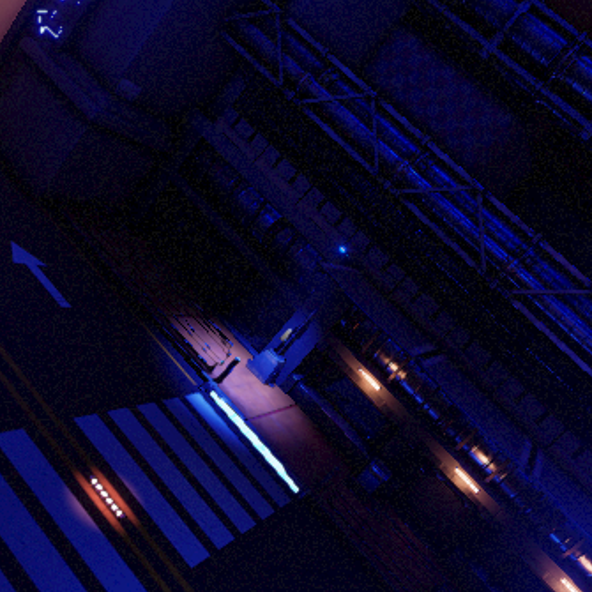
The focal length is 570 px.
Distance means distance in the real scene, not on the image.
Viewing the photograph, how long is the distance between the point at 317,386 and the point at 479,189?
9804 millimetres

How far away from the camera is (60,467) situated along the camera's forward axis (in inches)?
502

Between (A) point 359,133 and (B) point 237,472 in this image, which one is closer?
(B) point 237,472

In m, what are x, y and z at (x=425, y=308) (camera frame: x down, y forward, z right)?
(0.49, 20.05, 4.79)

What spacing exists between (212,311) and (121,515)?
1209 cm

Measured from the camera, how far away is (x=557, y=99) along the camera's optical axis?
20.1 metres

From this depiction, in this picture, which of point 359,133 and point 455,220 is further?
point 359,133

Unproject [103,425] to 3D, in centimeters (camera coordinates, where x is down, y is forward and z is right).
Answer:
(326, 1466, -464)

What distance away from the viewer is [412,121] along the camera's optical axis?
944 inches

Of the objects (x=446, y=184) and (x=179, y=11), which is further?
(x=179, y=11)

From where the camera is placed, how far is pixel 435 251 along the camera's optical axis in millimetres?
20146

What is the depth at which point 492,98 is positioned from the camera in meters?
22.6

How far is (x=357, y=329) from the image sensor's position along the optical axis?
21.4 meters

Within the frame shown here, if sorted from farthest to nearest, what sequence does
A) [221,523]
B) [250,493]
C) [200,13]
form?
1. [200,13]
2. [250,493]
3. [221,523]

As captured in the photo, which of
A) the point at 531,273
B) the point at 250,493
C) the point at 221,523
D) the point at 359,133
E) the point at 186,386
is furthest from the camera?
the point at 359,133

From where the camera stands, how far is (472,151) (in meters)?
22.9

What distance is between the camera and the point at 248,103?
23.8 m

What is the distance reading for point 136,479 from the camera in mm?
13815

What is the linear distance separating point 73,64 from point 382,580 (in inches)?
810

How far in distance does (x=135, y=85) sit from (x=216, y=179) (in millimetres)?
4436

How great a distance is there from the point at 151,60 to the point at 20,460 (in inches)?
594

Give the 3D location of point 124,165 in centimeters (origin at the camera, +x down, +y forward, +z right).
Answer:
(-506, 2389, -652)

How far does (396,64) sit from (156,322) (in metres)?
14.7
